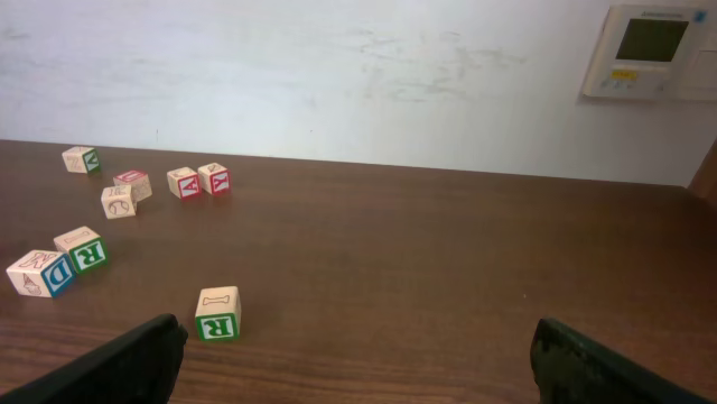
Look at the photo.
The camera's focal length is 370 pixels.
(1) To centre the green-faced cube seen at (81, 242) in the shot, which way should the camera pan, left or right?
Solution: left
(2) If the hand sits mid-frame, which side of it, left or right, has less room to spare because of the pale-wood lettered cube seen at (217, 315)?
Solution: left
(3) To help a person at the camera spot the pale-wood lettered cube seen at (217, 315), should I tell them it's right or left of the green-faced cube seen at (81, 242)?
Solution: right
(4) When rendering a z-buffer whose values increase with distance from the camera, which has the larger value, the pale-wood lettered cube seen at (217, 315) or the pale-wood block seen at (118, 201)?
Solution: the pale-wood block
